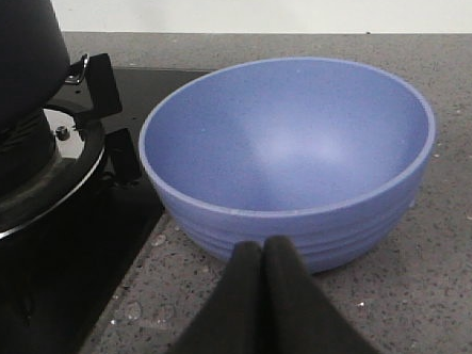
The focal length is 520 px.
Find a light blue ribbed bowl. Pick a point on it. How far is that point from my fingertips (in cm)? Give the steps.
Where the fingertips would meet: at (268, 277), depth ≈ 11.7 cm
Light blue ribbed bowl: at (288, 159), depth ≈ 33.1 cm
Forward = object depth − fingertip depth = 33.1 − 11.7 = 21.4 cm
Right of the fingertips ≈ 1.4 cm
Down from the fingertips ≈ -1.7 cm
Distance = √(forward² + right² + down²) = √(21.4² + 1.4² + (-1.7)²) = 21.5 cm
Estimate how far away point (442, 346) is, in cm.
22.9
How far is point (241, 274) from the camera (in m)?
0.095
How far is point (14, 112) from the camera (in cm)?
29.7
